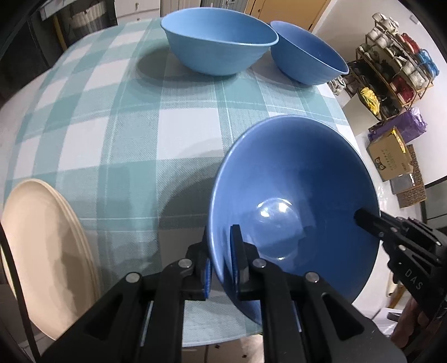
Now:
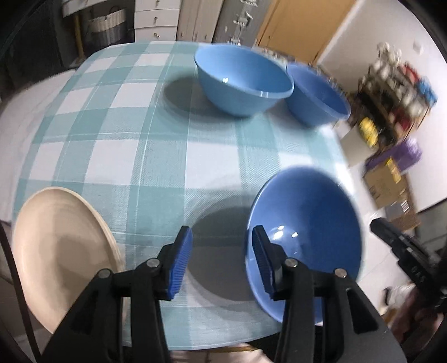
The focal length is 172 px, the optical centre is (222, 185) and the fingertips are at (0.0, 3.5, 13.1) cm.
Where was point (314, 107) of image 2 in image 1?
[305, 56]
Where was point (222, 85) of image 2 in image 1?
[194, 41]
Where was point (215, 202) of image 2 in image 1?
[192, 172]
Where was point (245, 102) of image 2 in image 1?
[224, 57]
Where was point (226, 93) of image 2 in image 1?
[200, 50]
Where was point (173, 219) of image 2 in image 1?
[144, 197]
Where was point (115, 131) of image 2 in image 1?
[87, 113]
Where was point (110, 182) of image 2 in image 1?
[81, 165]
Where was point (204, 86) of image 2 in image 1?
[176, 50]
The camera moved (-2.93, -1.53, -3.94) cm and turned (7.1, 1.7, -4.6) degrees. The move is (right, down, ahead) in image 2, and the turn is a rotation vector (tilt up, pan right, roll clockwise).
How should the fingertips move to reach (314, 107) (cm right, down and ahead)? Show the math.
In image 1: (305, 56)
Lens distortion: too large to triangulate
Depth ≈ 24.9 cm
Right of the camera ≈ 16.4 cm
Down from the camera ≈ -13.8 cm
Offset = (right, down, depth) - fingertips = (16.4, -13.8, 24.9) - (0.0, 3.5, 13.1) = (16.4, -17.3, 11.8) cm
If I closed now, would that point be between the fingertips? no
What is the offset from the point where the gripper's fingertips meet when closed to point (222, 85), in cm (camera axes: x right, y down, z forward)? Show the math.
In image 1: (194, 41)
Lens distortion: too large to triangulate
Depth ≈ 19.5 cm
Right of the camera ≈ 0.1 cm
Down from the camera ≈ -12.9 cm
Offset = (right, down, depth) - fingertips = (0.1, -12.9, 19.5) - (0.0, 3.5, 13.1) = (0.1, -16.4, 6.4) cm
If I closed now, would that point be between the fingertips? no
